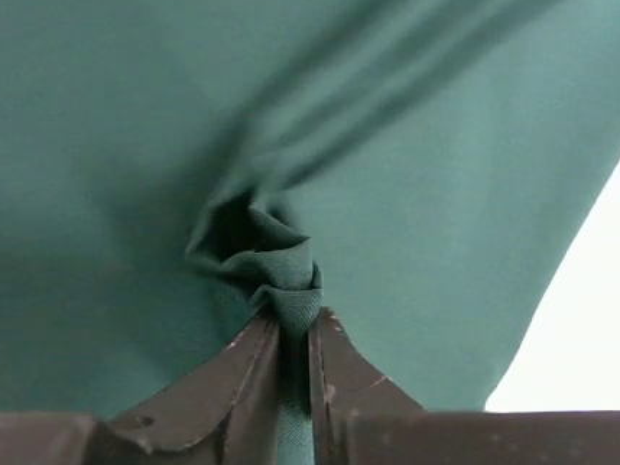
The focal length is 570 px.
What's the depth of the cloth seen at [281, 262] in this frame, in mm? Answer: 138 millimetres
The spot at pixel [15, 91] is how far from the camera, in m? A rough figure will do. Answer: 0.15 metres
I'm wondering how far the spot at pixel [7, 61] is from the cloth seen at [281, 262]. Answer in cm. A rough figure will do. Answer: 9 centimetres
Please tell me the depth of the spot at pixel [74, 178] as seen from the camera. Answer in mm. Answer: 157 millimetres
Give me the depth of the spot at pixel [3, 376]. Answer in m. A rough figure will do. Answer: 0.15 metres
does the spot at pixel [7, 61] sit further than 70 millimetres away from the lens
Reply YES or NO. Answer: YES
